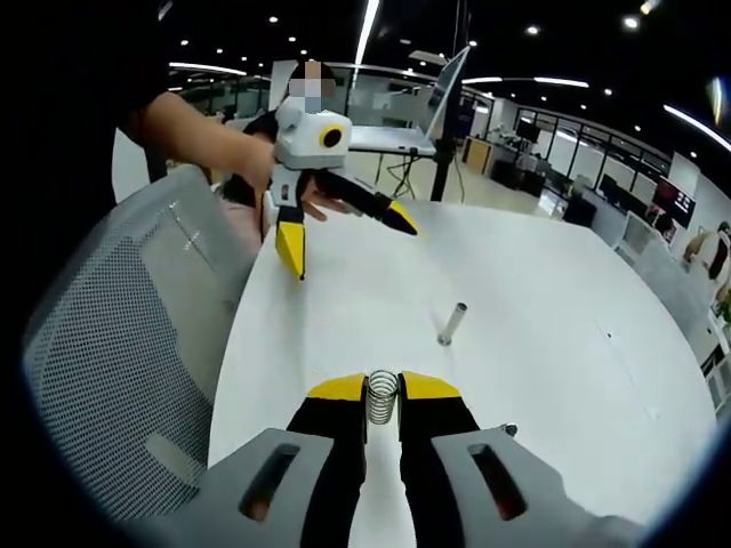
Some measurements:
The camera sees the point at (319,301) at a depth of 29 cm.
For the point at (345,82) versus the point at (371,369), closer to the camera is the point at (371,369).
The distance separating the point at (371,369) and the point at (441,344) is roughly 9 cm.
